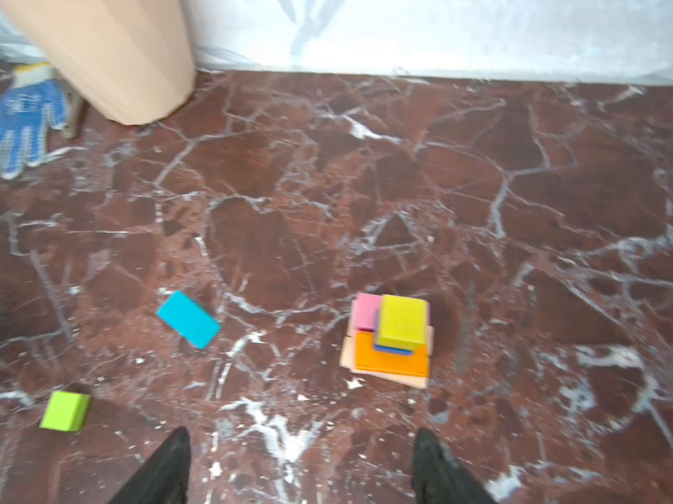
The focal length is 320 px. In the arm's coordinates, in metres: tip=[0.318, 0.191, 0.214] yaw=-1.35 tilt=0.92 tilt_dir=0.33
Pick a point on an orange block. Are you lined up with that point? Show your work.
Orange block: pixel (375, 361)
Going straight down, the gripper lands at: (328, 429)
Error right in the picture ≈ 0.043 m
Error up in the picture ≈ 0.047 m
Picture right, in the arm's axes = (cos(yaw), sin(yaw)) = (cos(-1.35), sin(-1.35)) = (0.219, -0.976)
Picture up, in the arm's axes = (-sin(yaw), cos(yaw)) = (0.976, 0.219)
Move = error right · picture right + error up · picture up = 0.043 · (0.219, -0.976) + 0.047 · (0.976, 0.219) = (0.055, -0.032) m
Goal = tip + move = (0.318, 0.191) + (0.055, -0.032) = (0.373, 0.159) m
Length of the move = √(0.055² + (-0.032)²) = 0.064 m
Lined up (within 0.02 m)? 0.064 ≥ 0.02, so no
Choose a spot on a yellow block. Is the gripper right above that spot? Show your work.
Yellow block: pixel (399, 332)
Going straight down, the gripper lands at: (328, 429)
Error right in the picture ≈ 0.057 m
Error up in the picture ≈ 0.057 m
Picture right, in the arm's axes = (cos(yaw), sin(yaw)) = (cos(-1.35), sin(-1.35)) = (0.219, -0.976)
Picture up, in the arm's axes = (-sin(yaw), cos(yaw)) = (0.976, 0.219)
Move = error right · picture right + error up · picture up = 0.057 · (0.219, -0.976) + 0.057 · (0.976, 0.219) = (0.068, -0.043) m
Goal = tip + move = (0.318, 0.191) + (0.068, -0.043) = (0.386, 0.148) m
Length of the move = √(0.068² + (-0.043)²) = 0.080 m
Lined up (within 0.02 m)? 0.080 ≥ 0.02, so no
